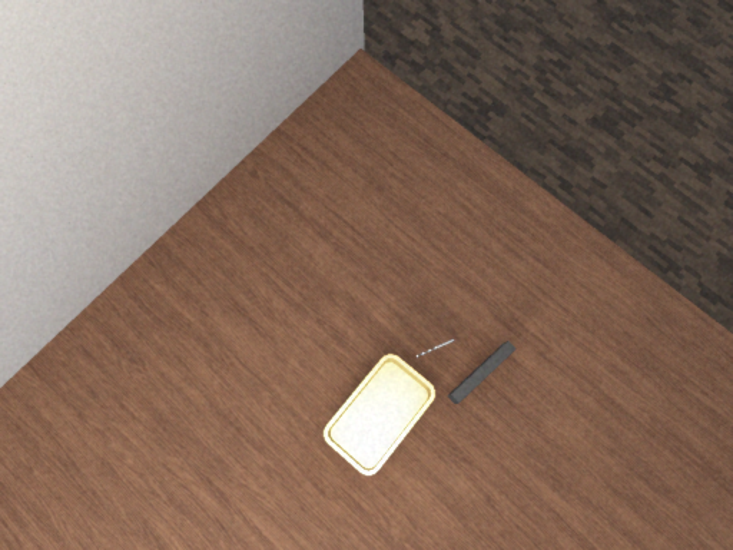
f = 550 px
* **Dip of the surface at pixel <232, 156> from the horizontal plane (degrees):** 89
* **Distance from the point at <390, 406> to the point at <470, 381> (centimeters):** 14.1
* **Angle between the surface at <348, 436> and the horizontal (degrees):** 0
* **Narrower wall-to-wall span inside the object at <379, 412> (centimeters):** 9.2
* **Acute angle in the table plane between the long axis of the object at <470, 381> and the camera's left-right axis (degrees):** 42
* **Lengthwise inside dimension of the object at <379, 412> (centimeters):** 16.1
